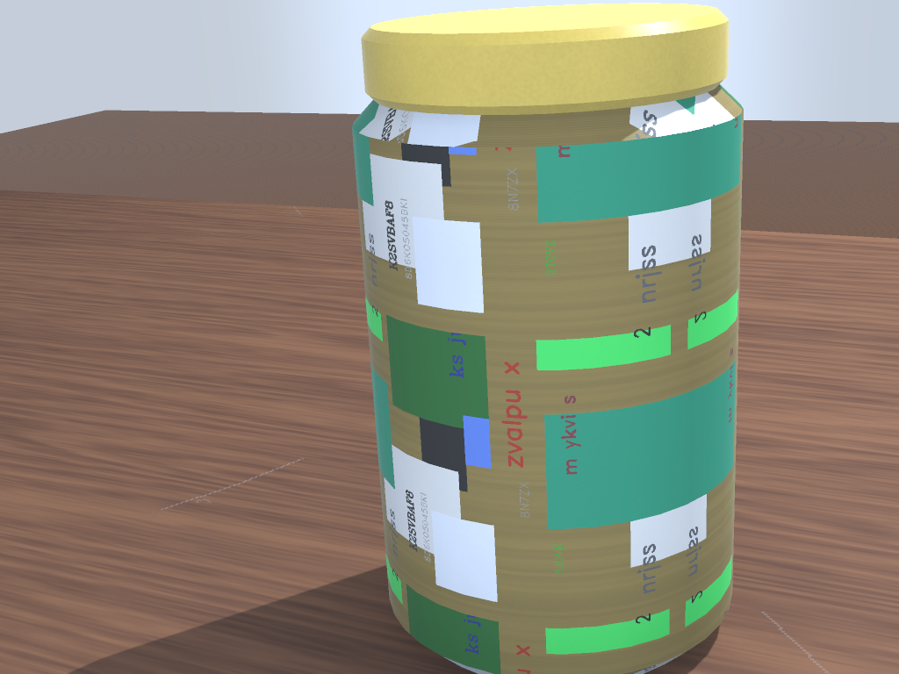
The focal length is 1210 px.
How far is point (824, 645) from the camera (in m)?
0.273
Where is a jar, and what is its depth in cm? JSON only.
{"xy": [554, 329], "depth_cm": 23.1}
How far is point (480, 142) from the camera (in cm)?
22.3
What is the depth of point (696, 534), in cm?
25.6
